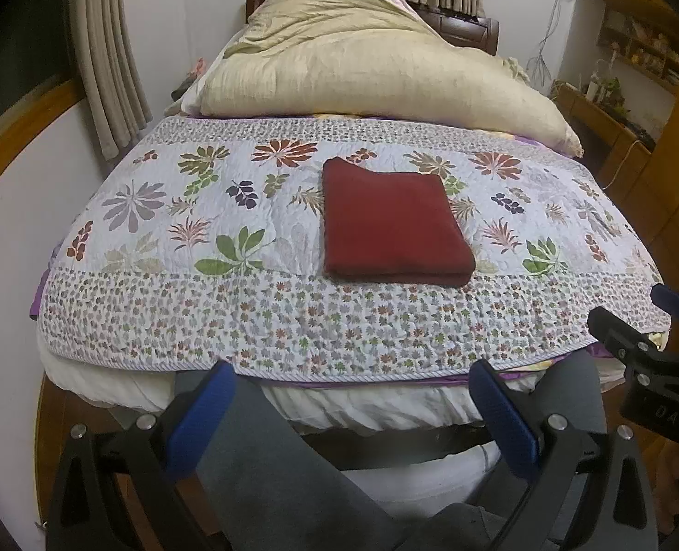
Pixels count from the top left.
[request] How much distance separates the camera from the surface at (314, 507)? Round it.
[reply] 23 cm.
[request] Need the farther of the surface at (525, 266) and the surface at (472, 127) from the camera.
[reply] The surface at (472, 127).
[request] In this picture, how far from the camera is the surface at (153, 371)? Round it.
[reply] 33 cm.
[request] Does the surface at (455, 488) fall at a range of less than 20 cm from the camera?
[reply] No.
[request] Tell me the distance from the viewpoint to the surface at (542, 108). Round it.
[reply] 77 cm.
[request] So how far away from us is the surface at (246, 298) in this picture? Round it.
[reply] 40 cm.
